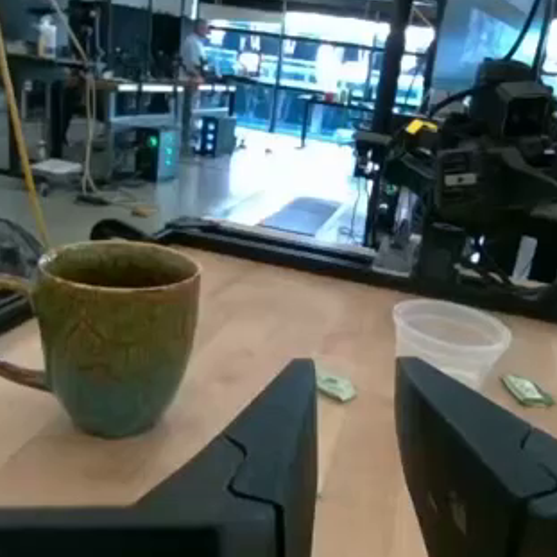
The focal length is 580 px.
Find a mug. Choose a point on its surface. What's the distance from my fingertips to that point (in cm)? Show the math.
Where the fingertips would meet: at (352, 376), depth ≈ 11.0 cm
Mug: at (111, 294), depth ≈ 34.1 cm
Ahead = object depth − fingertip depth = 34.1 − 11.0 = 23.1 cm
Right of the fingertips ≈ -12.0 cm
Down from the fingertips ≈ -0.8 cm
Total distance = √(ahead² + right² + down²) = √(23.1² + (-12.0)² + (-0.8)²) = 26.0 cm
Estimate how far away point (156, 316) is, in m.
0.355
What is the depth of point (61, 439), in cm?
38.5
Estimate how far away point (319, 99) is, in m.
5.271
